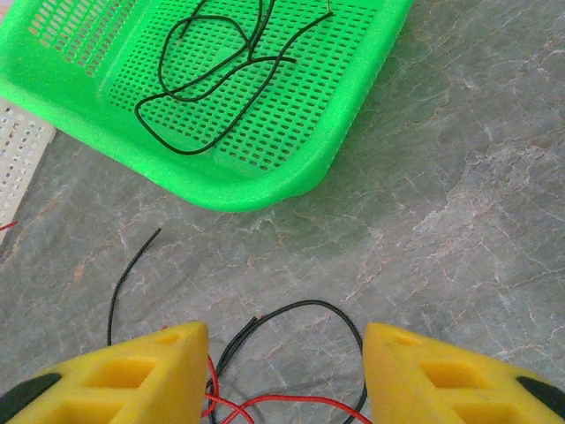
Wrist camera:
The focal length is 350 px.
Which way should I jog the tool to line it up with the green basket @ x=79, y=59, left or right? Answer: Left.
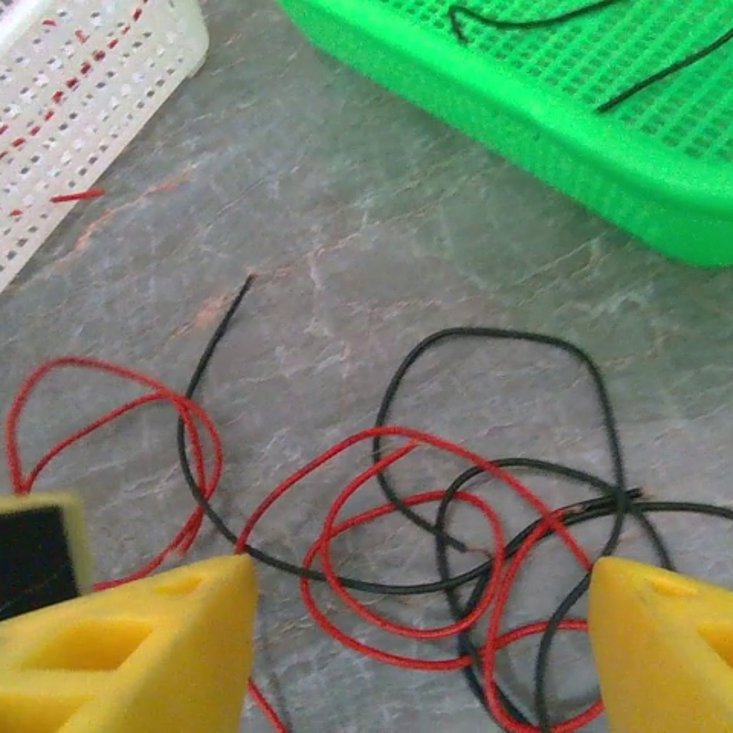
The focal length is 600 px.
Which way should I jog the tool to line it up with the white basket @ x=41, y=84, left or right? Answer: Left.
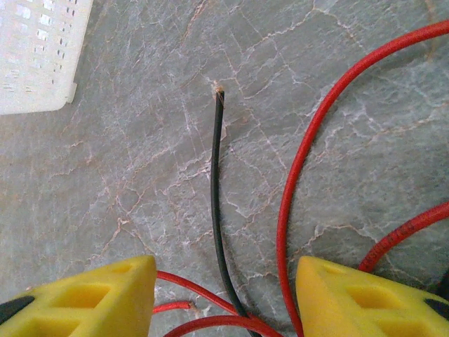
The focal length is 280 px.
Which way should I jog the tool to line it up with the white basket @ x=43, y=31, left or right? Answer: Left.
